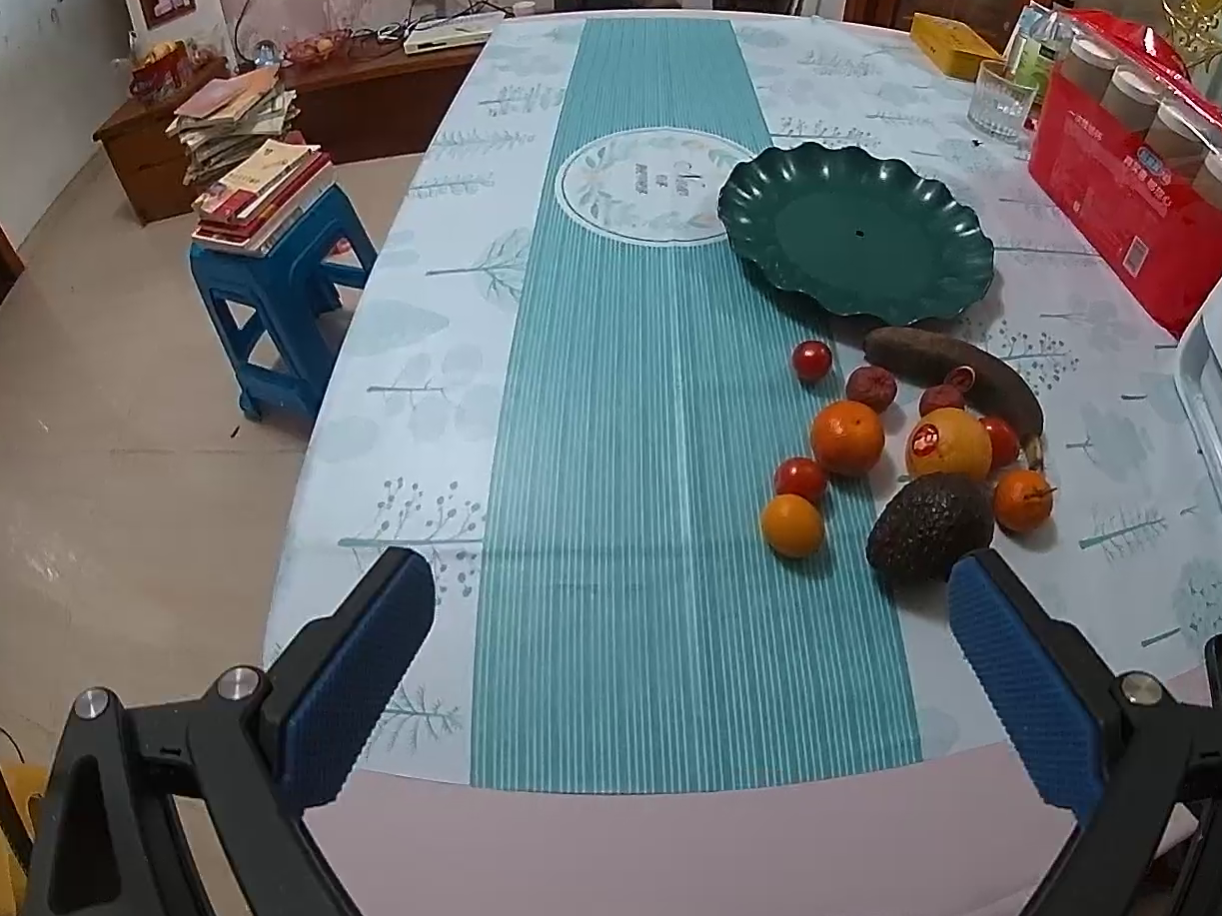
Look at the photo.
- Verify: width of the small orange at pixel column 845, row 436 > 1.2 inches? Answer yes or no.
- yes
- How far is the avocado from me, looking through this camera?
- 11.5 inches
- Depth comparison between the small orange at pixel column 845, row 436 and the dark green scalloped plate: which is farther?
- the dark green scalloped plate
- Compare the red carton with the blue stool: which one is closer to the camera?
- the red carton
